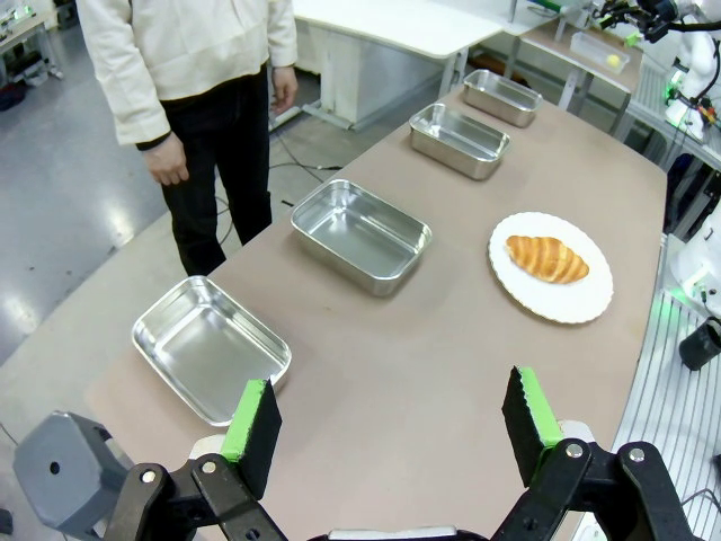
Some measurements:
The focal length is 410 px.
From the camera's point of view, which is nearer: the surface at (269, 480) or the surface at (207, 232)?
the surface at (269, 480)
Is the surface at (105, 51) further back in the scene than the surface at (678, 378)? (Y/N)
N
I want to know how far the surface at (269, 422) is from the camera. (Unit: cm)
12.5 cm
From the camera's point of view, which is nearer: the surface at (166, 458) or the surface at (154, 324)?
the surface at (166, 458)
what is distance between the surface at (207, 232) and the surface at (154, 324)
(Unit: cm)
75.2 cm
